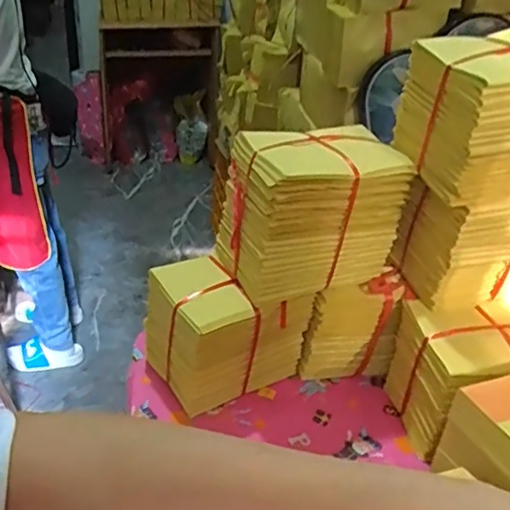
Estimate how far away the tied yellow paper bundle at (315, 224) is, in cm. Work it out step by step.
Edge pixels: (221, 213), (402, 213)
Actual size ≈ 20.6 cm
Size in pixels = 402 − 221 = 181 px
Focal length ≈ 580 px
Depth = focal length × actual size ÷ size in pixels = 580 × 20.6 ÷ 181 = 66.0 cm
